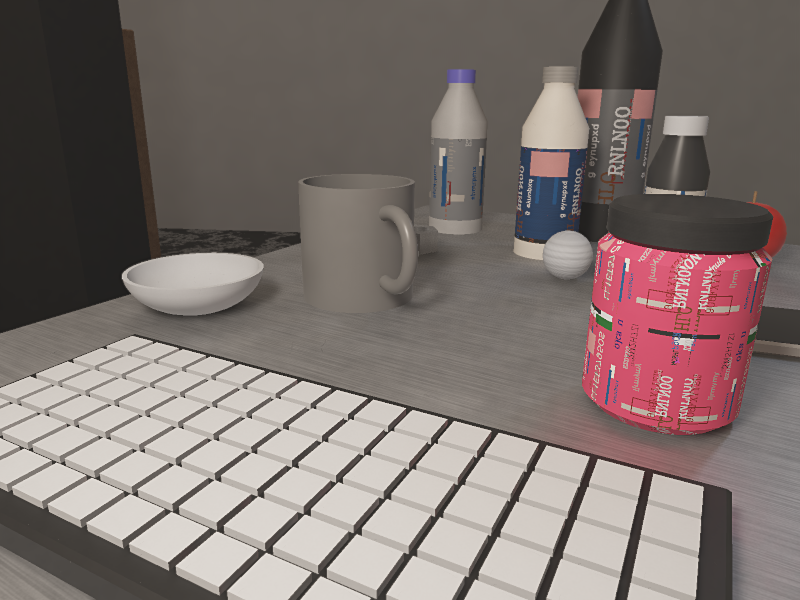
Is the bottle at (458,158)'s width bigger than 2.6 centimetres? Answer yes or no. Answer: yes
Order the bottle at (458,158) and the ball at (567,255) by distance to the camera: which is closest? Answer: the ball
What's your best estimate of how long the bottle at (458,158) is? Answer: 16.8 centimetres
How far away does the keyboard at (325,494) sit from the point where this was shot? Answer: 20.4 centimetres
